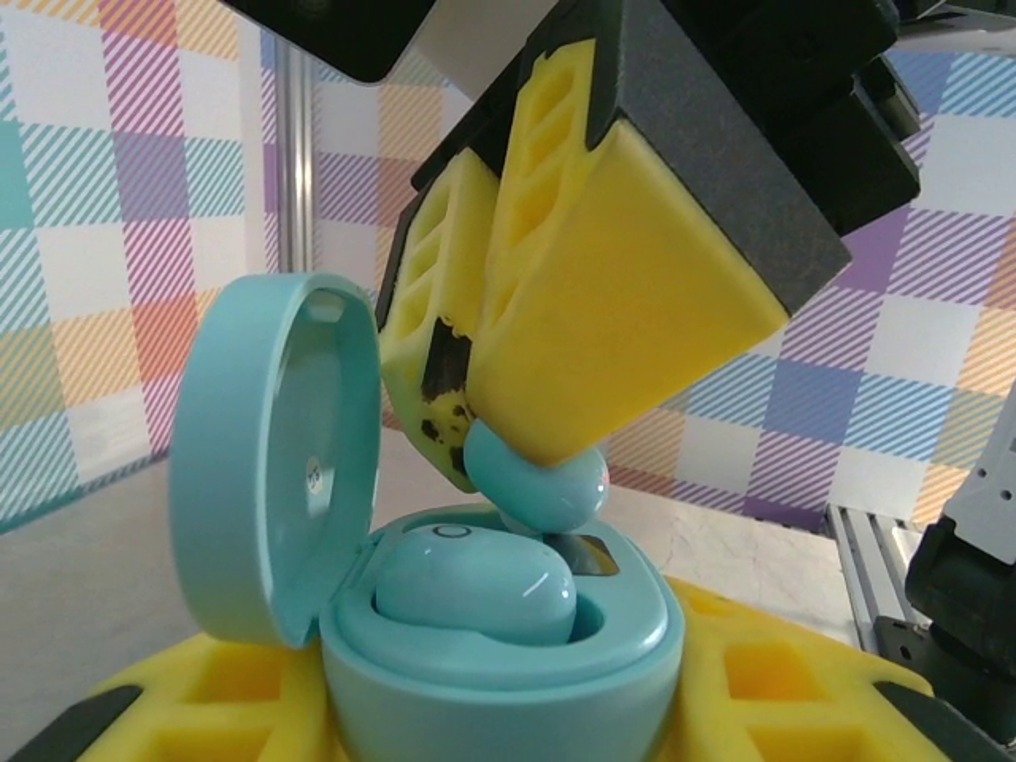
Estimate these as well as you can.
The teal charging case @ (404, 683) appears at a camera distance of 5.7 centimetres.
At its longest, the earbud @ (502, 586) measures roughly 2.1 centimetres.
